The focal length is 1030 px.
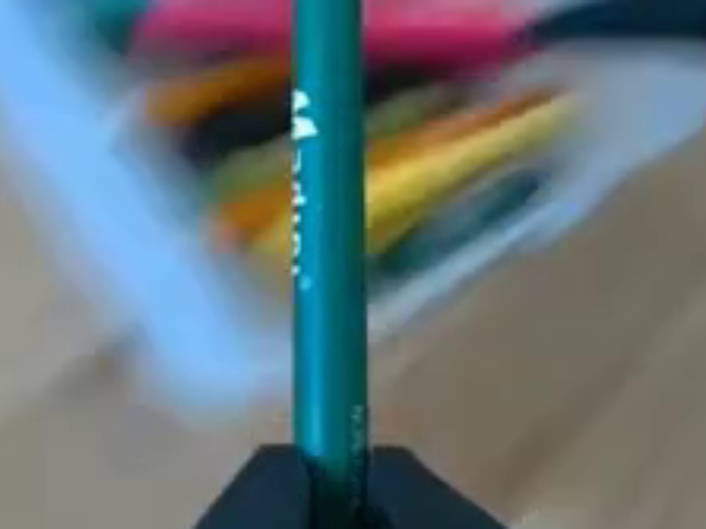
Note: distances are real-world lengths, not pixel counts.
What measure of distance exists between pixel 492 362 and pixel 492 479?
3.3 centimetres

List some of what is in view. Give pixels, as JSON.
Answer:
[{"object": "green pencil", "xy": [324, 159]}]

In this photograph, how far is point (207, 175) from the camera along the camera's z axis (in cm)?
23.4

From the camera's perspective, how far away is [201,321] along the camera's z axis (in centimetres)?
19.3

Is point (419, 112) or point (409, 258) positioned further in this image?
point (419, 112)

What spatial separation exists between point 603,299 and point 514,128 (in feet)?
0.18

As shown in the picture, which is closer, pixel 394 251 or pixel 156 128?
pixel 156 128

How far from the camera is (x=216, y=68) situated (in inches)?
9.90

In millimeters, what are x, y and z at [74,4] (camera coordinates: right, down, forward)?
(-64, -60, 234)

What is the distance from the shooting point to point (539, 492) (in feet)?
0.82

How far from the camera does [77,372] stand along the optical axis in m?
0.19

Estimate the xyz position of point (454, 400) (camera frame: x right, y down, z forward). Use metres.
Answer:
(0.024, 0.033, 0.249)

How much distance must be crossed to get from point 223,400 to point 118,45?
91 mm

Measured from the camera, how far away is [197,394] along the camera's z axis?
202mm

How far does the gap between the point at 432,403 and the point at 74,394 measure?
89 millimetres

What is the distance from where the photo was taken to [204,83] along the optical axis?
245 mm

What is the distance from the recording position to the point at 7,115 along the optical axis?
0.661ft

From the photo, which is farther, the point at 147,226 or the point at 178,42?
the point at 178,42
